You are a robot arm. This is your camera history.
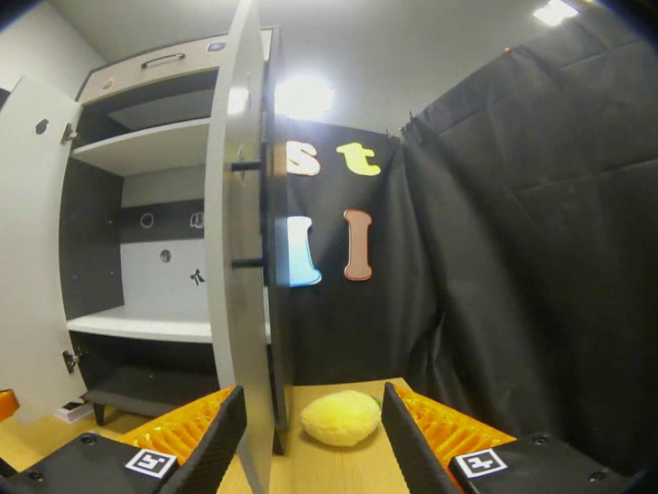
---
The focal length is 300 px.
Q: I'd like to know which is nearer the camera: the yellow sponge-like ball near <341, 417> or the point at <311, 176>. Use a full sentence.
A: Of the two, the yellow sponge-like ball near <341, 417> and the point at <311, 176>, the one nearest the camera is the yellow sponge-like ball near <341, 417>.
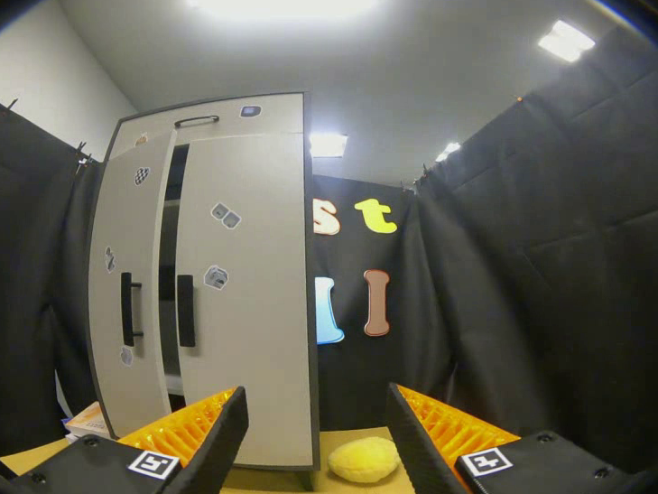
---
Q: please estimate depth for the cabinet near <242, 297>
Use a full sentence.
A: From the lens, the cabinet near <242, 297> is about 0.499 meters away.
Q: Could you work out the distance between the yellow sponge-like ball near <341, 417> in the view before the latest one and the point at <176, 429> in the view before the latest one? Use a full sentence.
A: Measured in 3D, the distance from the yellow sponge-like ball near <341, 417> in the view before the latest one to the point at <176, 429> in the view before the latest one is 0.567 meters.
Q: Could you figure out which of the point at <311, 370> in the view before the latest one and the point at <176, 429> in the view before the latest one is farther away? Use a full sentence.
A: Comparing the point at <311, 370> in the view before the latest one with the point at <176, 429> in the view before the latest one, the object at greater depth is the point at <311, 370> in the view before the latest one.
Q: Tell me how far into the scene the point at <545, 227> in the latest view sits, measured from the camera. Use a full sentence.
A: The distance from the camera to the point at <545, 227> in the latest view is 0.754 meters.
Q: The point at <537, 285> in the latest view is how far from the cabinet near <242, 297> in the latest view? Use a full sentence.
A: The Euclidean distance from the cabinet near <242, 297> in the latest view to the point at <537, 285> in the latest view measures 0.908 meters.
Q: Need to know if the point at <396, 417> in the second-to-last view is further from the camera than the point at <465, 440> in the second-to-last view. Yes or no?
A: Yes.
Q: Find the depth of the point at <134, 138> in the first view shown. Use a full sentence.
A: Seen from the camera, the point at <134, 138> in the first view shown lies at a depth of 0.511 meters.
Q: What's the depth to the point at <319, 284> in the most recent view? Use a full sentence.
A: The z-distance from the camera to the point at <319, 284> in the most recent view is 1.023 meters.
